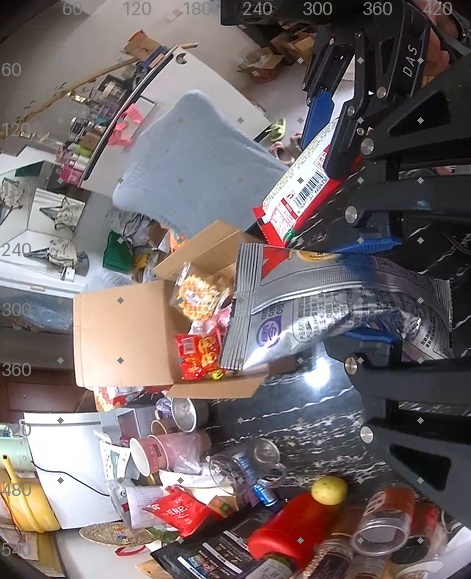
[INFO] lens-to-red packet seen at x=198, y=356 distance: 39.5cm
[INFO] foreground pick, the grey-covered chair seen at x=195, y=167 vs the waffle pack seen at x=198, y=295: the waffle pack
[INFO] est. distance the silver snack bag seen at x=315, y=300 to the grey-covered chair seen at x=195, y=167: 68.2cm
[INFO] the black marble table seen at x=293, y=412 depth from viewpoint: 34.5cm
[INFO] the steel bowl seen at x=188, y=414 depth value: 48.8cm
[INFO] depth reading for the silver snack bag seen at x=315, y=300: 8.1cm
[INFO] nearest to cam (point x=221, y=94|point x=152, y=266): point x=221, y=94
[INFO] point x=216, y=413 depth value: 45.6cm
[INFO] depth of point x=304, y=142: 15.2cm
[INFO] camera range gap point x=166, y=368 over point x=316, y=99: 31.2cm
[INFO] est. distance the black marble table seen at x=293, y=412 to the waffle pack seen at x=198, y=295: 27.3cm
